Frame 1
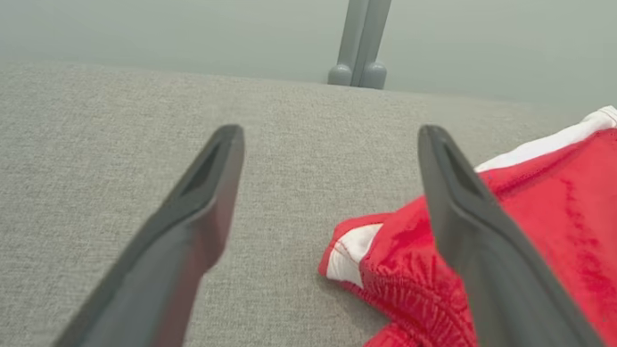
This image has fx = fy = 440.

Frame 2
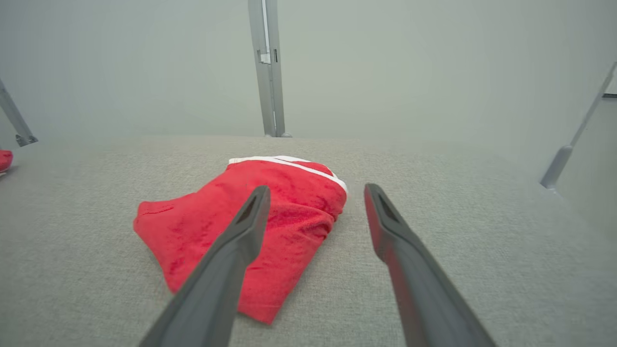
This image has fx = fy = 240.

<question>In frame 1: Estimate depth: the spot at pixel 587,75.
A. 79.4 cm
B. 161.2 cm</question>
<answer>A. 79.4 cm</answer>
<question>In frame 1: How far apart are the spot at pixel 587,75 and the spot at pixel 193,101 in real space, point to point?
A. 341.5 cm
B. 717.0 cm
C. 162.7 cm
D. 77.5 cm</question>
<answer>D. 77.5 cm</answer>
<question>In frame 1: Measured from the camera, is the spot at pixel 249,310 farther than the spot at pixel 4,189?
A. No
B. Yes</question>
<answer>A. No</answer>
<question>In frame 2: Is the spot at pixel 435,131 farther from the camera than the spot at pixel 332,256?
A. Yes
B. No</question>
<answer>A. Yes</answer>
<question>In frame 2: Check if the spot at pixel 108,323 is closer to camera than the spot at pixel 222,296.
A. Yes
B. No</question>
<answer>B. No</answer>
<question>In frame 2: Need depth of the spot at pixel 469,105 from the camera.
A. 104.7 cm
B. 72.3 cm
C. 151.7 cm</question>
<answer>B. 72.3 cm</answer>
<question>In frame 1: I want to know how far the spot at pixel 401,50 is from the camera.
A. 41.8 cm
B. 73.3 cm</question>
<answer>B. 73.3 cm</answer>
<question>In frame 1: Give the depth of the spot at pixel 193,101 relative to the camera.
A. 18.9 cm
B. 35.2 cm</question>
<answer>B. 35.2 cm</answer>
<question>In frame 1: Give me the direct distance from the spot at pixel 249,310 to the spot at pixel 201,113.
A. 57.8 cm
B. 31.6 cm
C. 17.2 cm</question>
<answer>C. 17.2 cm</answer>
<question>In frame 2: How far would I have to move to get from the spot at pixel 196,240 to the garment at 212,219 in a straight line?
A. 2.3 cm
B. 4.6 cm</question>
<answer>A. 2.3 cm</answer>
